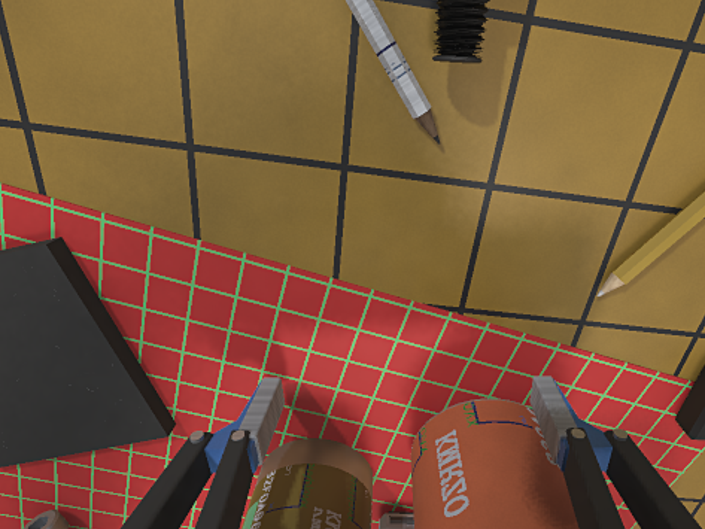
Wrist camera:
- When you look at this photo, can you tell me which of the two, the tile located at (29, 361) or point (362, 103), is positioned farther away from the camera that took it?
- The tile located at (29, 361)
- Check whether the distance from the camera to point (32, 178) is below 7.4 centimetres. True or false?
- False
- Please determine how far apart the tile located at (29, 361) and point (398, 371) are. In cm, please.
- Around 16.0 centimetres
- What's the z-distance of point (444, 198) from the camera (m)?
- Around 0.155 metres
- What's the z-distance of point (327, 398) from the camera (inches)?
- Around 7.9 inches
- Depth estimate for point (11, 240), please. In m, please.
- Around 0.178 metres
